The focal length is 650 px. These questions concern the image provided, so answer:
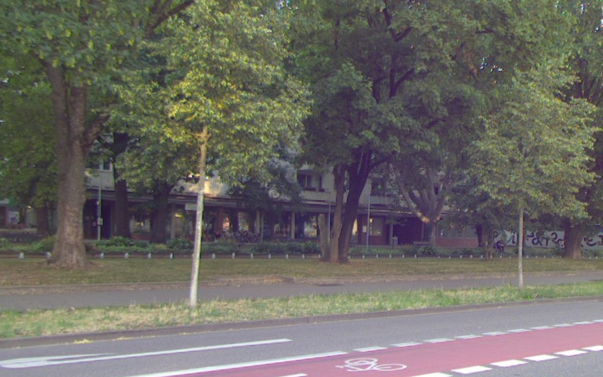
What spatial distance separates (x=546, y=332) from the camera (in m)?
10.4

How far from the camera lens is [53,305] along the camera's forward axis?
43.2ft

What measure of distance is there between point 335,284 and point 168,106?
27.0ft

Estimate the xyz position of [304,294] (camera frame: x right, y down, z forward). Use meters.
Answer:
(0.08, 2.48, 15.63)

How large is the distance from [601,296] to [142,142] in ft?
43.3

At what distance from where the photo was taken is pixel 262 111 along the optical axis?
1192 cm

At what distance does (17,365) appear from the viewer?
311 inches

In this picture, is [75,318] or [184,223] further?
[184,223]

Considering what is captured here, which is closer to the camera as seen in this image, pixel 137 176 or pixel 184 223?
pixel 137 176

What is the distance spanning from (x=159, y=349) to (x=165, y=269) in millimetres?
9905

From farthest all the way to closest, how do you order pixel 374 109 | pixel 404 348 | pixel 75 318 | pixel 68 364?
pixel 374 109
pixel 75 318
pixel 404 348
pixel 68 364

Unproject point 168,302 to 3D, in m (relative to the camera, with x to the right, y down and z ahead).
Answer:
(-2.72, 2.29, 13.70)

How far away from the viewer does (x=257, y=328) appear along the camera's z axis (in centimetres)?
1129

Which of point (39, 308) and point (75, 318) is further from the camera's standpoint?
point (39, 308)

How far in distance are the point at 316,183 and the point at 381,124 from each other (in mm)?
47062

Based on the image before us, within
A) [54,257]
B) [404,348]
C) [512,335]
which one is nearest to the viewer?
[404,348]

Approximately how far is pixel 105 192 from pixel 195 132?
41.7 meters

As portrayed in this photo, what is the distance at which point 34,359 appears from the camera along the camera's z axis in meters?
8.43

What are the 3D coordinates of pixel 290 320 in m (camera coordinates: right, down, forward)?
(-0.20, 2.38, 12.04)

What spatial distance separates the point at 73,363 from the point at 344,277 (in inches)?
491

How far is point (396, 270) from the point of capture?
869 inches

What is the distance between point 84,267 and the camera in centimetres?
1828

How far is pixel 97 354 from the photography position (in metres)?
8.70
